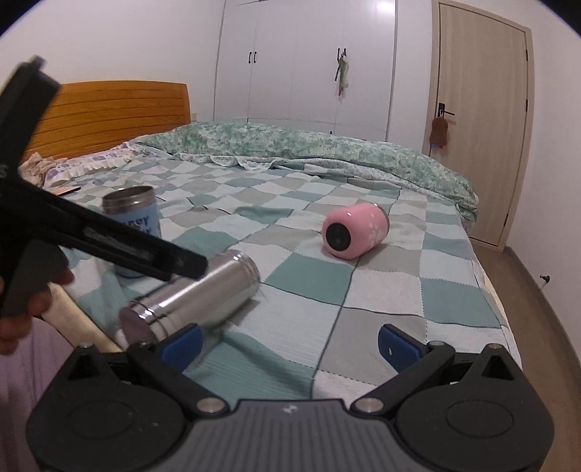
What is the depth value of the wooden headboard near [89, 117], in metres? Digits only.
1.193
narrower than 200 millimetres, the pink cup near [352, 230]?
Yes.
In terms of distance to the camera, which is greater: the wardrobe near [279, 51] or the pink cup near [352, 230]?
wardrobe
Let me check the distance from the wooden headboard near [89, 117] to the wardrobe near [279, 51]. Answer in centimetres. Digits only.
169.9
